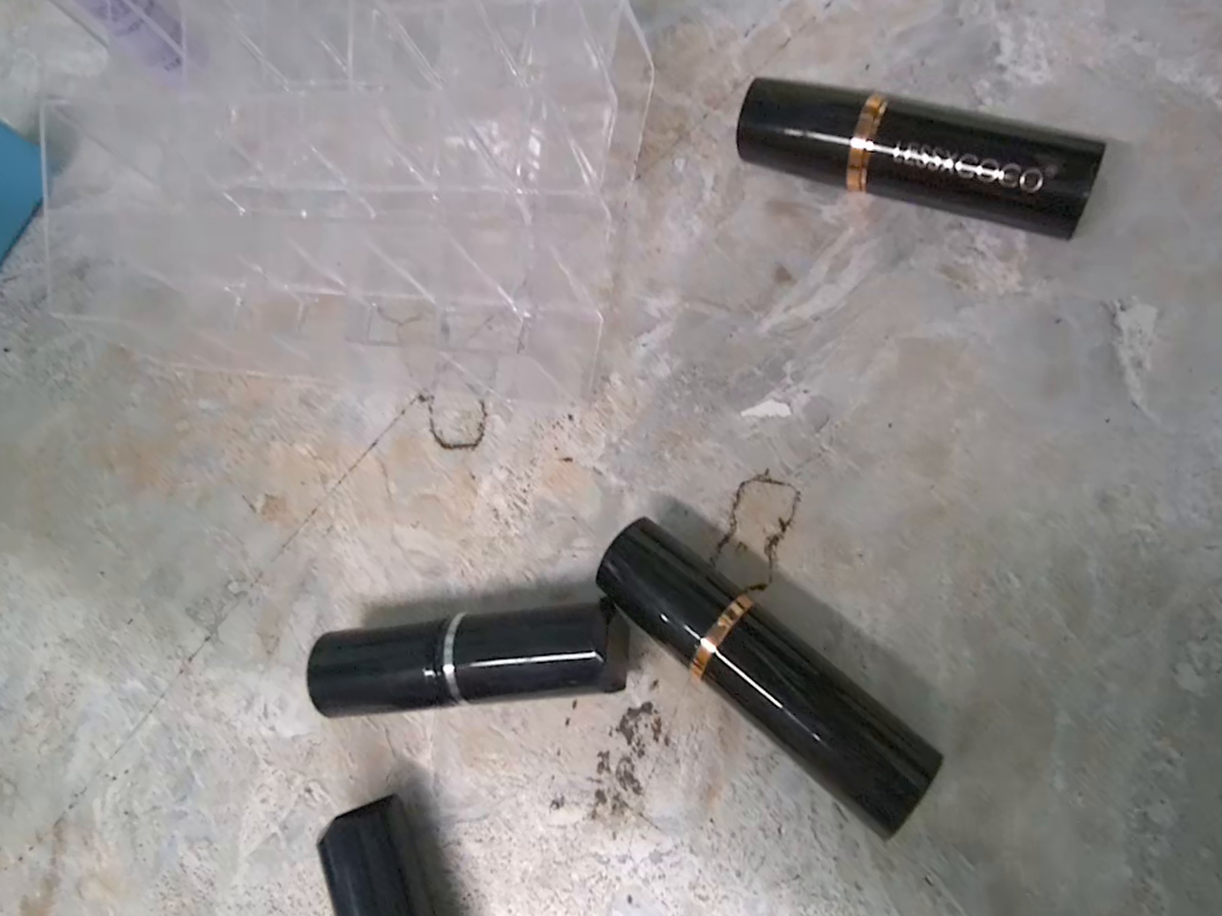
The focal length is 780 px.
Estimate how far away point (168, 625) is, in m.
0.21
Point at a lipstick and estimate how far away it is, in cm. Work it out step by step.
Position in the image: (965, 163)
Edge pixels: (741, 112), (1090, 191)
Apparent size = √((1090 − 741)² + (191 − 112)²) = 358 px
Actual size ≈ 7.2 cm
Depth = focal length × actual size ÷ apparent size = 780 × 7.2 ÷ 358 = 15.7 cm
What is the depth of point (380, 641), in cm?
18.5
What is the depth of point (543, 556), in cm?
18.5
